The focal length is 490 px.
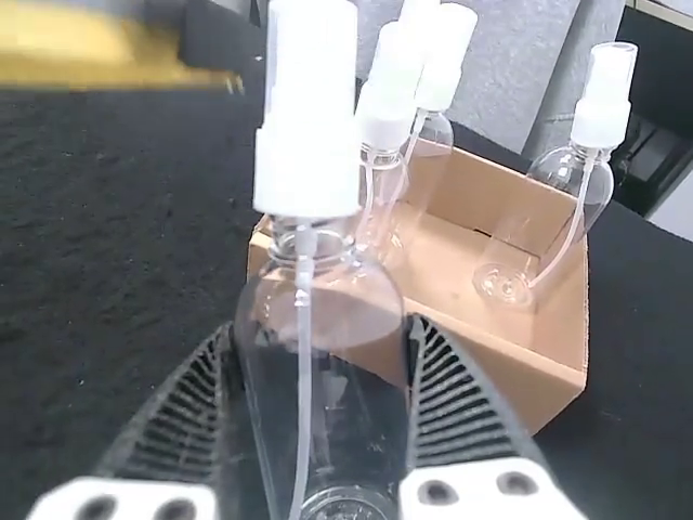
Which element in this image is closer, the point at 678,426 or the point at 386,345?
the point at 386,345

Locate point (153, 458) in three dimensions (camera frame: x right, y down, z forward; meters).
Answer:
(-0.032, 0.035, 0.085)

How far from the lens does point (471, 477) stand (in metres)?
0.076

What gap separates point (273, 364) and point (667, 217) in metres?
1.288

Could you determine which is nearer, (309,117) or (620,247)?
(309,117)

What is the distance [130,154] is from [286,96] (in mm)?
268

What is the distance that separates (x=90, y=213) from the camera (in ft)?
0.916

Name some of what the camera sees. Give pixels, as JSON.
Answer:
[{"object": "clear bottle", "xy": [325, 291]}]

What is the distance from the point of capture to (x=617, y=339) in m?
0.297

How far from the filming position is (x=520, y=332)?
0.282 metres

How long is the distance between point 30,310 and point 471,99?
0.569 m

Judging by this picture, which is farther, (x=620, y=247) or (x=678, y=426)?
(x=620, y=247)

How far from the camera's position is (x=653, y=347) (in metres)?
0.299

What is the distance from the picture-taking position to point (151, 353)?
22.6 centimetres

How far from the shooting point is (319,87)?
0.089 m

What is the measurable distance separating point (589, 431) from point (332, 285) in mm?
209

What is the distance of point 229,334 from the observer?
0.393 ft

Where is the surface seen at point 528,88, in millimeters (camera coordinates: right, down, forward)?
(236, -210, 620)
